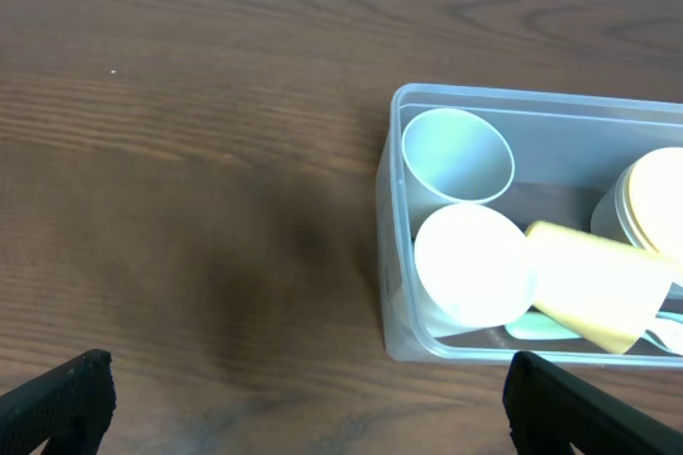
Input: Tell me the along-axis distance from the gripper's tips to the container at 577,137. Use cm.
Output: Roughly 26.4 cm.
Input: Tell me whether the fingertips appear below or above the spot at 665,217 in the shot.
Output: In the shot, the fingertips are below the spot at 665,217.
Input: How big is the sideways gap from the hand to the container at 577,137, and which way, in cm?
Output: Best guess: 22.2 cm right.
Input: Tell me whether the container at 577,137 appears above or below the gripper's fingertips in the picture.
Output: The container at 577,137 appears above the gripper's fingertips in the picture.
